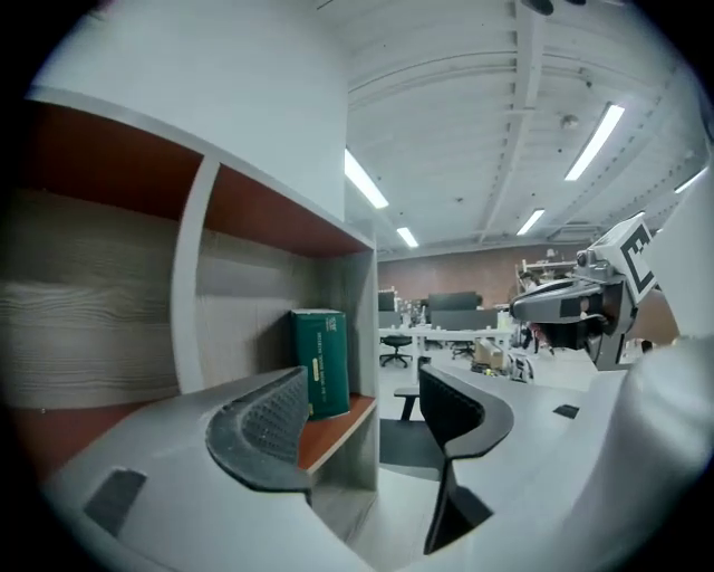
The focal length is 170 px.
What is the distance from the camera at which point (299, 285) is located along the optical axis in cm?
31.1

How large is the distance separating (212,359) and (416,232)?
14.906ft

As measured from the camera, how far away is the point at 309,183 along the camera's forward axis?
1.142 feet

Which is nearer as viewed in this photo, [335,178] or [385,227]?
[335,178]

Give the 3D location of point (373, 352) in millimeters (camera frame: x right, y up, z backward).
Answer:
(25, -118, -284)

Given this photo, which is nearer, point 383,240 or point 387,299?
point 387,299

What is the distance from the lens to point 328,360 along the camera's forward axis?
0.741 ft

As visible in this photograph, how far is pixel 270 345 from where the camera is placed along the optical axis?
9.76 inches

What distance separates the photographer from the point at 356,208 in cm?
303.7

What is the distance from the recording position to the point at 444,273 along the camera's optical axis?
442.0 centimetres

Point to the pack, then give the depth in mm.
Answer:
(319, 363), 220 mm

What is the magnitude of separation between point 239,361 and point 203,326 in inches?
2.79

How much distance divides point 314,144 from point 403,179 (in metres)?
2.375

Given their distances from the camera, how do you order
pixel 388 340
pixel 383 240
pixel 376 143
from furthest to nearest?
pixel 383 240, pixel 388 340, pixel 376 143

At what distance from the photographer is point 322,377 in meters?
0.220

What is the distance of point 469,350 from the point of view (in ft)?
10.819

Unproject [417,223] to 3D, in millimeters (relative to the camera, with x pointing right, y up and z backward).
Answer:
(1361, 1430, -3667)

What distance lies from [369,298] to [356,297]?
0.085 ft
